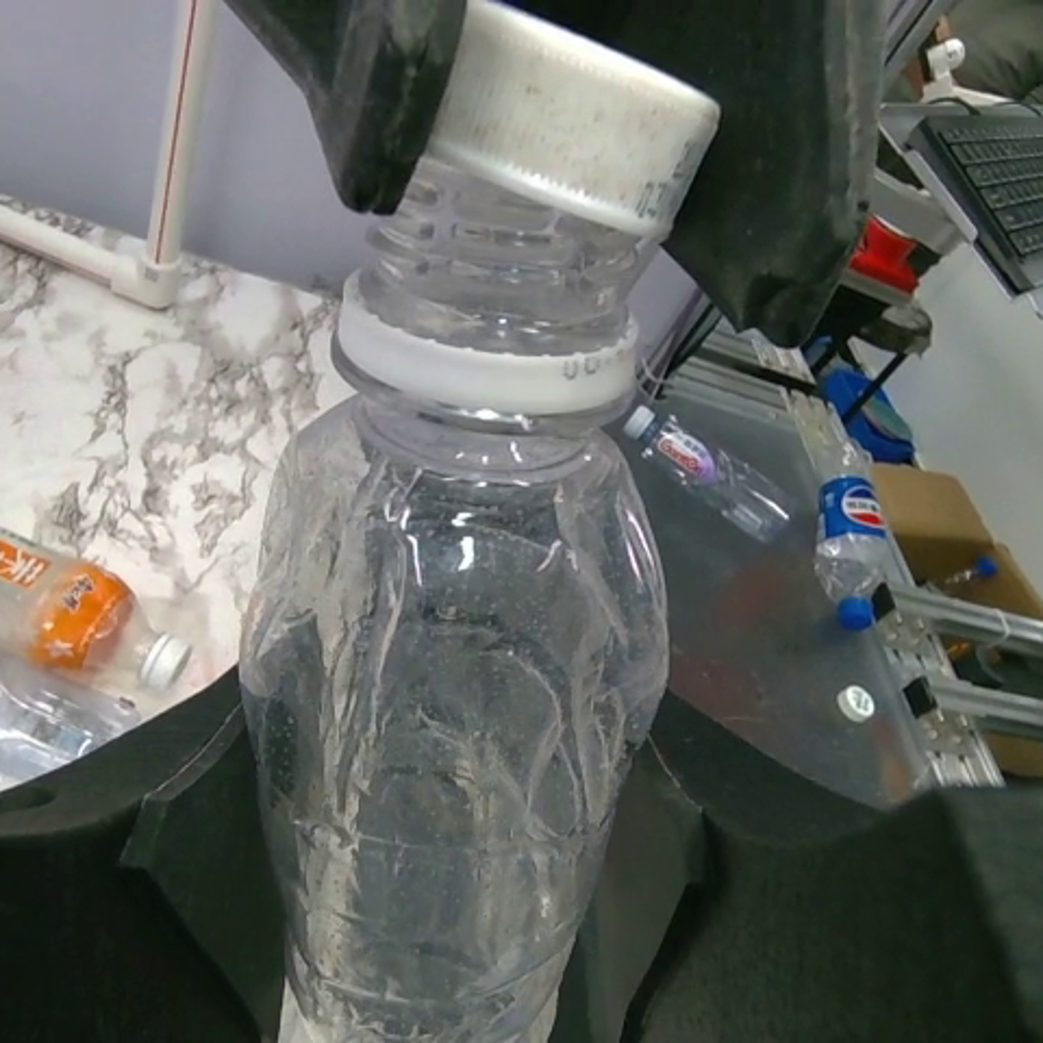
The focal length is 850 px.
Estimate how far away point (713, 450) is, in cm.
84.7
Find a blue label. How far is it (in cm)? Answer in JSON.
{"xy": [850, 509], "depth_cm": 88.4}
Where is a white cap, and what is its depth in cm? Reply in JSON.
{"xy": [563, 120], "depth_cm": 6.6}
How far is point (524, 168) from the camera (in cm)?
6.9
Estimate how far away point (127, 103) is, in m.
0.724
